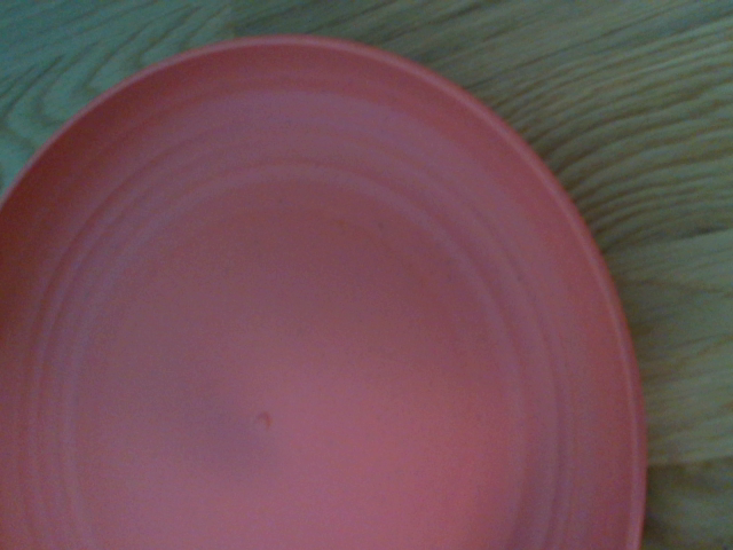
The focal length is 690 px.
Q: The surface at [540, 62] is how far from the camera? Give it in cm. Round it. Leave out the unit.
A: 19
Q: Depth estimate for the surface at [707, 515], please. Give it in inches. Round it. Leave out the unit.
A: 7
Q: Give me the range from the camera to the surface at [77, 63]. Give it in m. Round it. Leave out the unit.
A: 0.24
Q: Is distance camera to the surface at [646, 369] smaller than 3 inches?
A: no
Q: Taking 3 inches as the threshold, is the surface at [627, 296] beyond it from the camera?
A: yes
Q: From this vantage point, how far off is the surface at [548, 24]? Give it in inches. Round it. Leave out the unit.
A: 8
